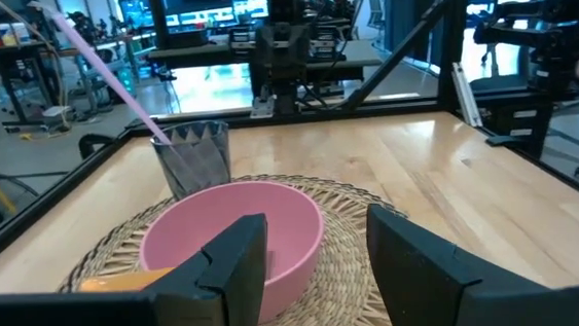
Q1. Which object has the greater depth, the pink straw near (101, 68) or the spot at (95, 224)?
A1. the spot at (95, 224)

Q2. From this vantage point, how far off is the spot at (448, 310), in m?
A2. about 0.062 meters

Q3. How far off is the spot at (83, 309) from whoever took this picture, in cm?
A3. about 3.5 centimeters

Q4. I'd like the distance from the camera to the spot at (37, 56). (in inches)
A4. about 133.3 inches

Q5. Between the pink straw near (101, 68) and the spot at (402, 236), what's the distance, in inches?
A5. about 11.0 inches

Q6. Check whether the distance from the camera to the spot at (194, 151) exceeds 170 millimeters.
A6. yes

